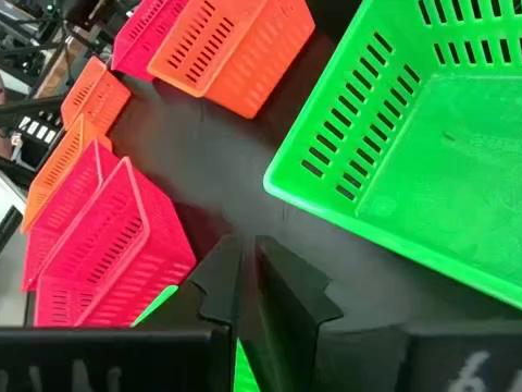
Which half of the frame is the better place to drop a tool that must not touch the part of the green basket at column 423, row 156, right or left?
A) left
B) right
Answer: A) left
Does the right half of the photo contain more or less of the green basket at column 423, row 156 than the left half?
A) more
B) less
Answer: A) more
